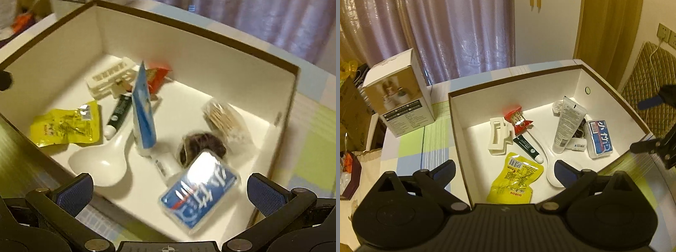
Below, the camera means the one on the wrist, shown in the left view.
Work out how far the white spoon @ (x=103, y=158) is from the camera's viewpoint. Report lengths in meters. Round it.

0.30 meters

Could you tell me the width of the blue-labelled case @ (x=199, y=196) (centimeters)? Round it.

5 centimeters

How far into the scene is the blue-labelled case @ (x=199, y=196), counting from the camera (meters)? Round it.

0.25 meters

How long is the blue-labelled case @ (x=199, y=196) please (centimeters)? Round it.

8 centimeters

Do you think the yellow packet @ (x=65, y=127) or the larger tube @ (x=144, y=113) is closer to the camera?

The larger tube

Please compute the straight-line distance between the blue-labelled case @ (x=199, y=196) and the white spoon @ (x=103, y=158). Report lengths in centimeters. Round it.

13 centimeters

